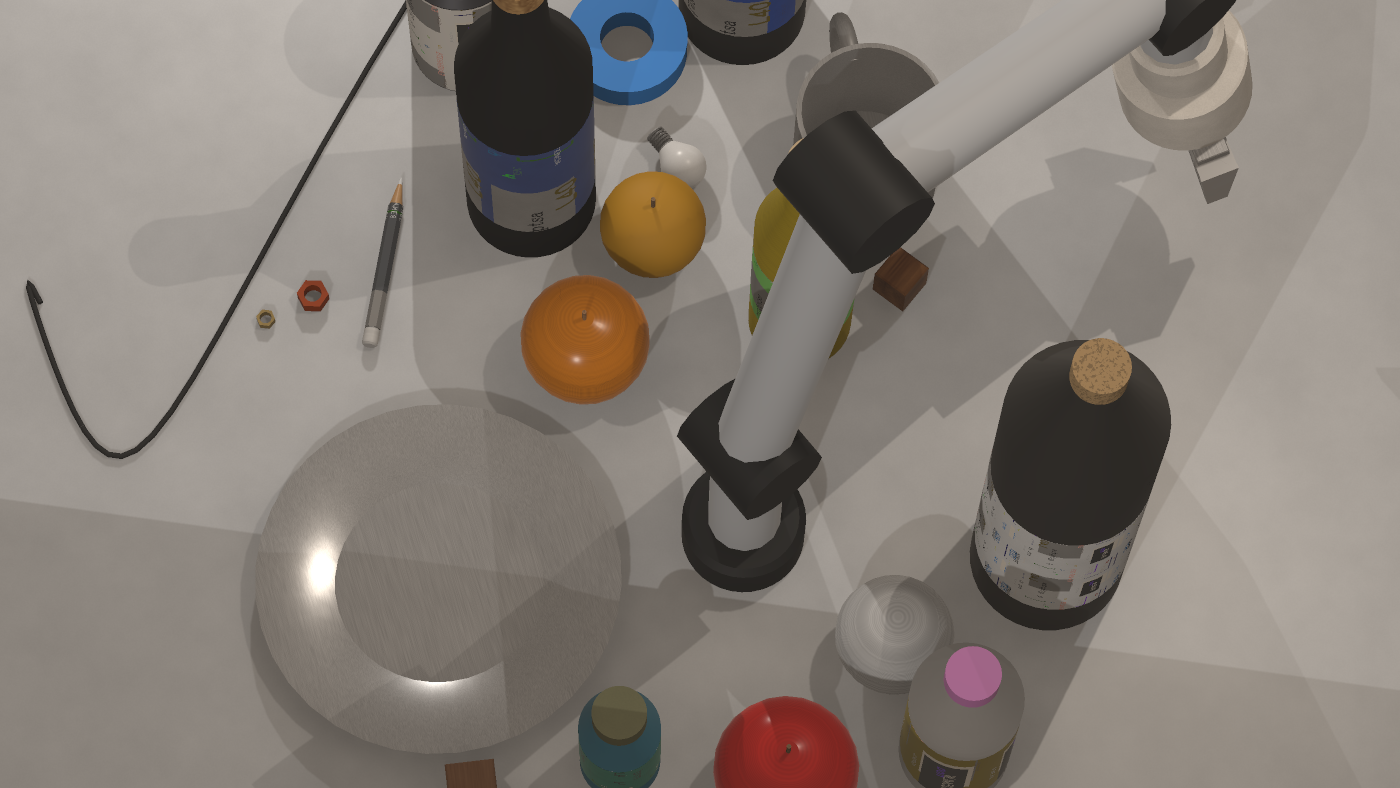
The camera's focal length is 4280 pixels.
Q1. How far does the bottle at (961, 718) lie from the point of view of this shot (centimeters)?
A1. Somewhere near 228 centimetres.

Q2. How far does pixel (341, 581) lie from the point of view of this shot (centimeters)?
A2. Somewhere near 243 centimetres.

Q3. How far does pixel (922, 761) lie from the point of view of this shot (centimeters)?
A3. Somewhere near 234 centimetres.

